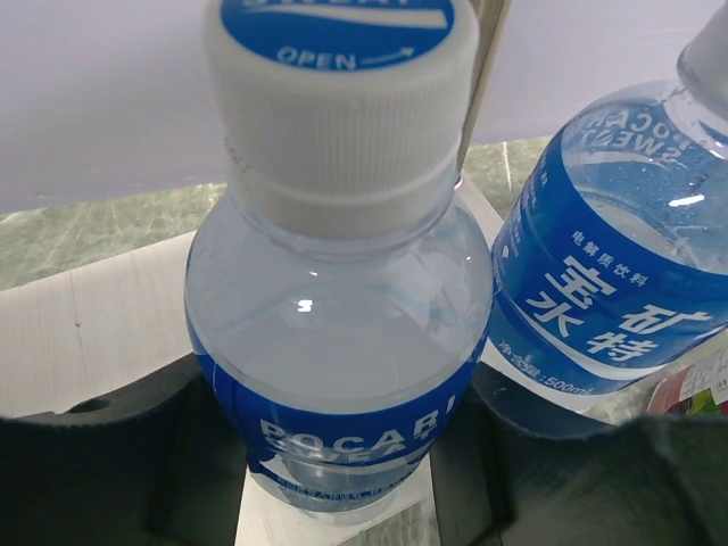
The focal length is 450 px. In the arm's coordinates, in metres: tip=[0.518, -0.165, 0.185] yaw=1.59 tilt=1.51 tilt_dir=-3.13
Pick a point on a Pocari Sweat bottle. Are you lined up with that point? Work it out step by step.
Pocari Sweat bottle: pixel (339, 283)
Going straight down, the gripper lands at: (341, 419)
Offset right in the image ≈ -0.002 m
Offset up in the image ≈ -0.032 m (measured parallel to the ground, though from here the point appears above the landing spot)
Image right, in the arm's axes = (cos(yaw), sin(yaw)) = (cos(1.59), sin(1.59)) = (-0.019, 1.000)
Image up, in the arm's axes = (-sin(yaw), cos(yaw)) = (-1.000, -0.019)
Move = offset right · image right + offset up · image up = -0.002 · (-0.019, 1.000) + (-0.032) · (-1.000, -0.019) = (0.032, -0.001) m
New position = tip + move = (0.518, -0.165) + (0.032, -0.001) = (0.550, -0.166) m
Distance to move = √(0.032² + (-0.001)²) = 0.032 m
Lined up (within 0.02 m)? 0.032 ≥ 0.02, so no
